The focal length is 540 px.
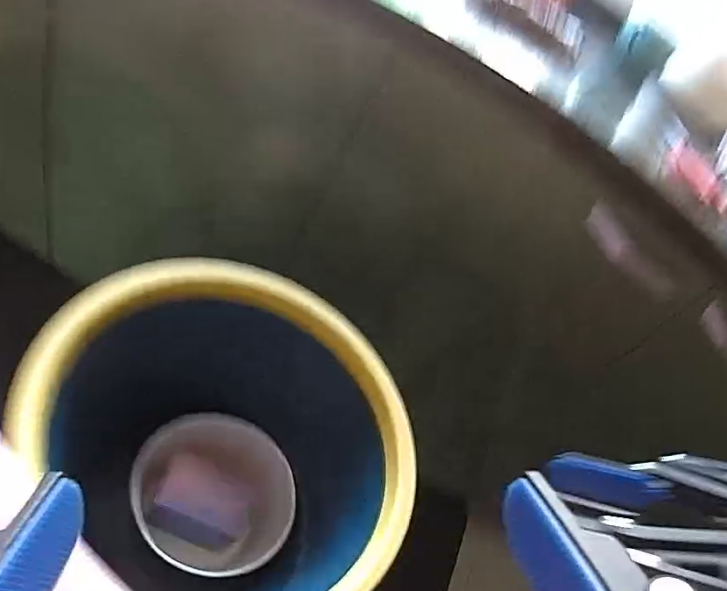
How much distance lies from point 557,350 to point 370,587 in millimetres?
455

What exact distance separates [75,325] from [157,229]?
19.29 inches

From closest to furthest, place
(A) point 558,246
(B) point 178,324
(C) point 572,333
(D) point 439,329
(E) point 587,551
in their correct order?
(E) point 587,551 < (B) point 178,324 < (A) point 558,246 < (C) point 572,333 < (D) point 439,329

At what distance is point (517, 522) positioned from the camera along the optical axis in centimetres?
11.0

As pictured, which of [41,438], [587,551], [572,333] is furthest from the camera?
[572,333]

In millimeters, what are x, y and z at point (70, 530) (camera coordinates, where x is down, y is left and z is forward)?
(51, 63, 96)

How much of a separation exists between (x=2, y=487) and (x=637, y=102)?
2.345ft

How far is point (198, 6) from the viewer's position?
0.475 meters

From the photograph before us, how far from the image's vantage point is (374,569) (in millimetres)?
278

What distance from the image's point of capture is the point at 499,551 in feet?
3.369

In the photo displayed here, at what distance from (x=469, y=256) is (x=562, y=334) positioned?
0.156 m

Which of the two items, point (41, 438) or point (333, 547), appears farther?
point (333, 547)

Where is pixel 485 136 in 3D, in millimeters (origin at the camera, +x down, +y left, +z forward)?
(-151, -119, 490)

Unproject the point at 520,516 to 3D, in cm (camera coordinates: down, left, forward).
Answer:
(4.7, -3.6, 10.8)

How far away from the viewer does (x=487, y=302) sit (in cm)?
63.3

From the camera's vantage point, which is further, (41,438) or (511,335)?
(511,335)

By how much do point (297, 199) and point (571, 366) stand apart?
40.3 cm

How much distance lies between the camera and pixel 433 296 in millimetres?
656

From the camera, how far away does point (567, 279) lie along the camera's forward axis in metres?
0.570

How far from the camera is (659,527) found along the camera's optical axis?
0.228 meters

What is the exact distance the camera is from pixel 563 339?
631 millimetres

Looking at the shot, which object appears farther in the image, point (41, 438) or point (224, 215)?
point (224, 215)

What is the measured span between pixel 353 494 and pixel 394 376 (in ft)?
1.408
